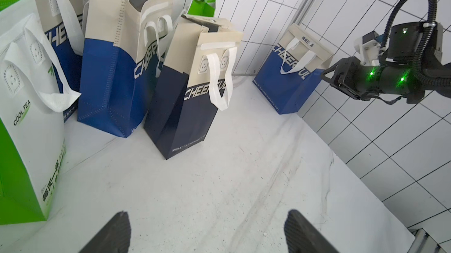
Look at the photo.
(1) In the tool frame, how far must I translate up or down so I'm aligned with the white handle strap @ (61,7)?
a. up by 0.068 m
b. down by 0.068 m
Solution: a
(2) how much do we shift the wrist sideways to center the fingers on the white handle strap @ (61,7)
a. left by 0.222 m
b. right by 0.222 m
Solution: a
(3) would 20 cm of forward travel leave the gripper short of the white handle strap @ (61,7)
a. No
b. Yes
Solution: b
